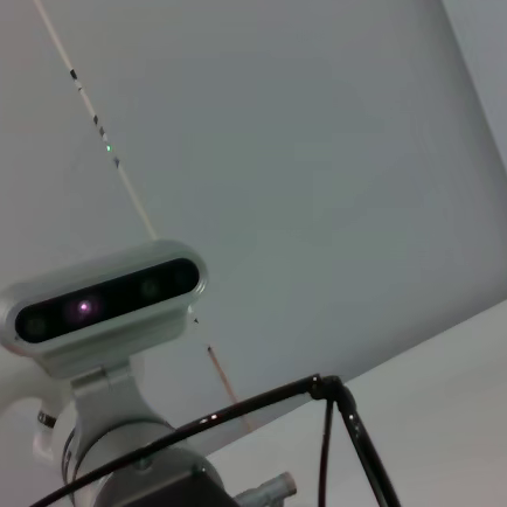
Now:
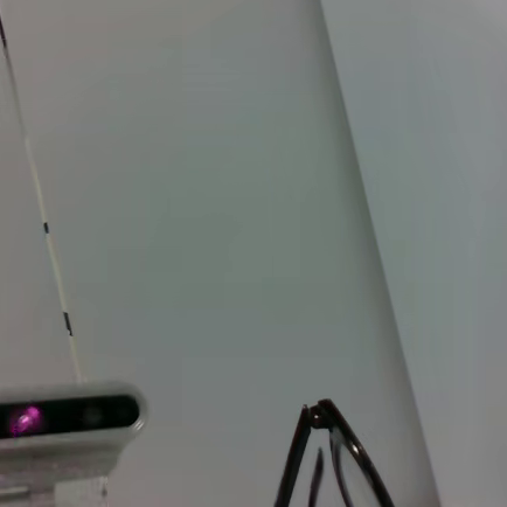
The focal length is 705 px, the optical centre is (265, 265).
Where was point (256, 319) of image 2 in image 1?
[315, 123]
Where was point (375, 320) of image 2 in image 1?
[448, 95]
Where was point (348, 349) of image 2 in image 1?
[422, 134]
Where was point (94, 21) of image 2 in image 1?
out of view
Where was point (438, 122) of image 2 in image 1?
out of view
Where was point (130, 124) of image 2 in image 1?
out of view
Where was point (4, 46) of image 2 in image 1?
out of view
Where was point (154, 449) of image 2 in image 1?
[239, 277]
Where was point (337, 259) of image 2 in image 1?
[393, 35]
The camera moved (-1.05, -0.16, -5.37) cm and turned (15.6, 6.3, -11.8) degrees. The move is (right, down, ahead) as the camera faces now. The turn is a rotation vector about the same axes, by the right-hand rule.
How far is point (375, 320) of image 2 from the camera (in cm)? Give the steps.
Match in image 1: (448, 95)
Lens distortion: small
With the camera's turn undone = (448, 95) rotated by (-15.6, -6.3, 11.8) degrees = (374, 322)
Disparity in y = 322 - 320 = 2 px, too small to triangulate
Depth ≈ 85.8 cm
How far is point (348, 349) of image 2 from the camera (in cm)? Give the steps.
Match in image 1: (422, 134)
Lens distortion: small
With the camera's turn undone = (422, 134) rotated by (-15.6, -6.3, 11.8) degrees = (345, 353)
Disparity in y = 353 - 349 = 4 px, too small to triangulate
Depth ≈ 84.5 cm
